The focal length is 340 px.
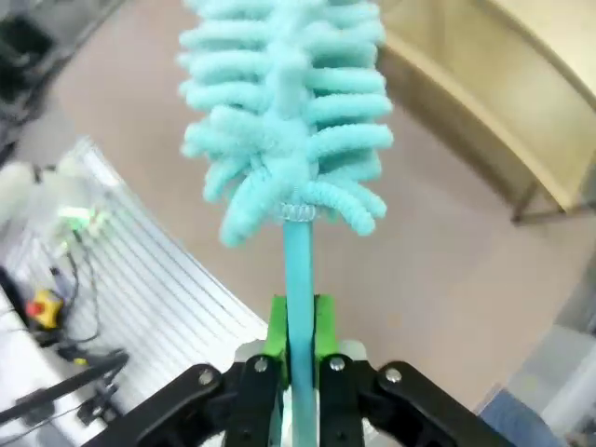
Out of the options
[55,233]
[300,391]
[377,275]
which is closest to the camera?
[300,391]

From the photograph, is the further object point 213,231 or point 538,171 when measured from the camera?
point 213,231

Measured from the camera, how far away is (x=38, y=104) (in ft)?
5.27

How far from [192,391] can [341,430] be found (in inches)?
1.74

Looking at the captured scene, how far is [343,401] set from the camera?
0.276 ft

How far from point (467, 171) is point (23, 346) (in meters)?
1.09

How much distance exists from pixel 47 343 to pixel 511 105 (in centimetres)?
112.4

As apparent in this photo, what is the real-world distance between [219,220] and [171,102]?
25.6 centimetres

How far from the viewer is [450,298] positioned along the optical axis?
520mm

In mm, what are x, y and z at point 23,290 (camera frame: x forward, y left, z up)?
(743, 807, -179)

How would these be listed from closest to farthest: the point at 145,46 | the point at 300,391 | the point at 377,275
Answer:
the point at 300,391 → the point at 377,275 → the point at 145,46

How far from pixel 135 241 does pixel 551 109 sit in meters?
0.85

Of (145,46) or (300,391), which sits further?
(145,46)

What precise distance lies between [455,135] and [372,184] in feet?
0.59

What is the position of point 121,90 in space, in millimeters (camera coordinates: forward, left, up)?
(603, 373, 295)

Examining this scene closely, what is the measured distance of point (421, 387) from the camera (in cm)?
8.7

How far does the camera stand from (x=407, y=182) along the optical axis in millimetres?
536

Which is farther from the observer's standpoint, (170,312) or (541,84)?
(170,312)

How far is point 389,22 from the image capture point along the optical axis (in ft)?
1.30

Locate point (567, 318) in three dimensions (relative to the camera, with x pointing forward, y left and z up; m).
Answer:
(1.232, -1.336, -0.437)

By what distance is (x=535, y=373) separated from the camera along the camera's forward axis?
106.0 centimetres

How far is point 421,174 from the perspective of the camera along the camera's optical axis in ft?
1.75

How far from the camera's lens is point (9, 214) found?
50.1cm
